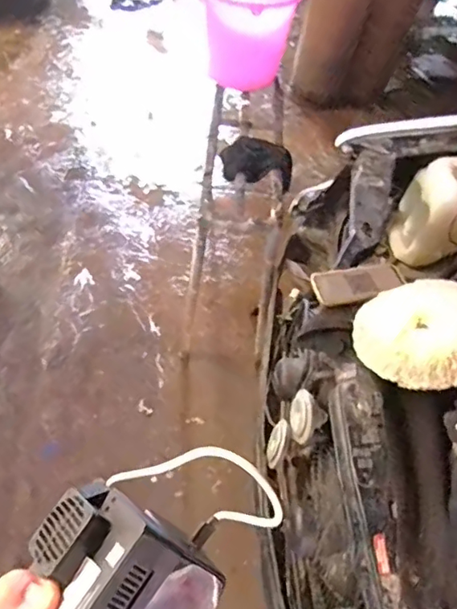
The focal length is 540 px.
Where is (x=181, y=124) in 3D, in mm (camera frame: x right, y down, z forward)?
(-224, -845, 2517)

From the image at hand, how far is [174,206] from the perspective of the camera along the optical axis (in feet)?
7.099

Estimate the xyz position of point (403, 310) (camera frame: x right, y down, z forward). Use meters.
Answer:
(0.299, 0.010, 0.932)

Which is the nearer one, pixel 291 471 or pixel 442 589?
pixel 442 589

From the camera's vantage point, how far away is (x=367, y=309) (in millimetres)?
963

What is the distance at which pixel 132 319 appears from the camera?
5.983 feet

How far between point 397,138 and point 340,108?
1398 millimetres

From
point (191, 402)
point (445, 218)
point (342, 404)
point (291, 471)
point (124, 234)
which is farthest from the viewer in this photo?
point (124, 234)

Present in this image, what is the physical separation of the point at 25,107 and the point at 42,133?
21.0 cm

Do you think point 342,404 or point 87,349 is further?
point 87,349

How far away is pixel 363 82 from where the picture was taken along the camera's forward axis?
2443 mm

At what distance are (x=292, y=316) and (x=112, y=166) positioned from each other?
4.245ft

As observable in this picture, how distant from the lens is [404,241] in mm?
1381

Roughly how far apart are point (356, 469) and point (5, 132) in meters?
2.173

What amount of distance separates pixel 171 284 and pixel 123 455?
2.169 ft

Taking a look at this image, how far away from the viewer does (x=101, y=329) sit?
70.98 inches

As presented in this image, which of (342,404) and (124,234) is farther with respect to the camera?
(124,234)

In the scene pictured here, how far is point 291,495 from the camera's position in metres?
1.081

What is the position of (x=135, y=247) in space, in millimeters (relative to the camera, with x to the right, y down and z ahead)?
(-353, -217, 2017)

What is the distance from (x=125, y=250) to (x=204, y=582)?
1.771m

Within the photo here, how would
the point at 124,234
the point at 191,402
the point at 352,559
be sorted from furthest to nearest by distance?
the point at 124,234
the point at 191,402
the point at 352,559

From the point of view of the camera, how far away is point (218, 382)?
1690 millimetres

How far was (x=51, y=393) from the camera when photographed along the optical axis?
1.648 m
